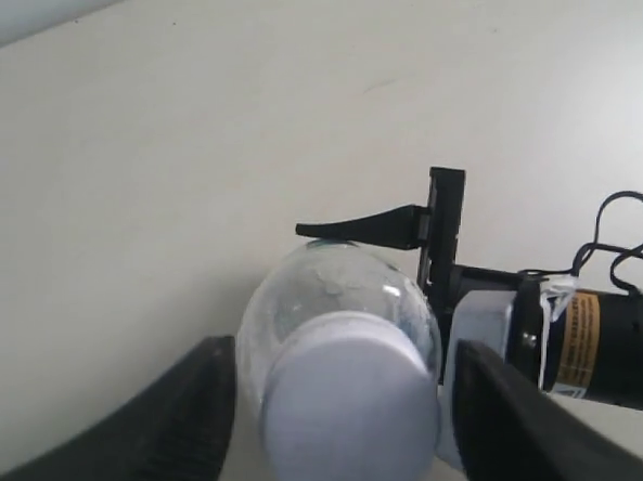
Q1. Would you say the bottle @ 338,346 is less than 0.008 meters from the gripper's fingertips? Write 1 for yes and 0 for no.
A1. 0

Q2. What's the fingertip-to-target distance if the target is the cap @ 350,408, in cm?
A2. 1.7

